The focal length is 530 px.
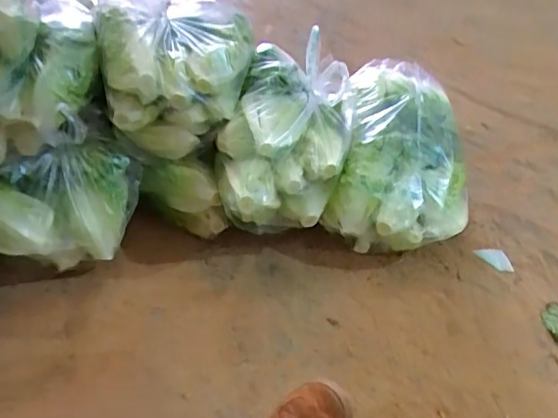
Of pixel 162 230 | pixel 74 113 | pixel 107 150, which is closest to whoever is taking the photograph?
pixel 74 113

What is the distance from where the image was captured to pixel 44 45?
79.5cm

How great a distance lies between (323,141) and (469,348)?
1.423 feet

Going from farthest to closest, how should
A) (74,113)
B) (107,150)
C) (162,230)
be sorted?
(162,230) > (107,150) > (74,113)

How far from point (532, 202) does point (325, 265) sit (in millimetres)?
484

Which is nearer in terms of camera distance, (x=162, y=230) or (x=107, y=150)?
(x=107, y=150)

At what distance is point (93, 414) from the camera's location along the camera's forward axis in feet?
2.584

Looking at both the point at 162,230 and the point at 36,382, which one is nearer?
the point at 36,382

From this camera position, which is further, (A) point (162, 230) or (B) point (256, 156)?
(A) point (162, 230)

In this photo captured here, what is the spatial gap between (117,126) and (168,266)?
0.892 feet

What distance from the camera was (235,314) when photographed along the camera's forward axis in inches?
35.89

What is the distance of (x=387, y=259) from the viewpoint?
101.9 cm

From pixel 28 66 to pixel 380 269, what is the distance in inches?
27.36

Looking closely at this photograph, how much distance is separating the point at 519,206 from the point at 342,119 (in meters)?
0.444

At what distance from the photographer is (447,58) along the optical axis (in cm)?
154.3

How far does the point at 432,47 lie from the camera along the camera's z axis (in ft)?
5.084

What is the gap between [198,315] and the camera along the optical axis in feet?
2.943

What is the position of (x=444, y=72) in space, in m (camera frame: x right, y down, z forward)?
(0.495, -0.408, 1.569)

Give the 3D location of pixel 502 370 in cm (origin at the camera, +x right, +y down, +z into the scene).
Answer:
(37.1, 26.9, 87.1)

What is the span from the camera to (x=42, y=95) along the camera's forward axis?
31.69 inches

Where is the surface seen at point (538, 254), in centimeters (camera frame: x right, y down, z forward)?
(51.7, 9.1, 104.7)

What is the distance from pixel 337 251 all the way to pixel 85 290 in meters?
0.466

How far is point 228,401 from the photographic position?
812mm
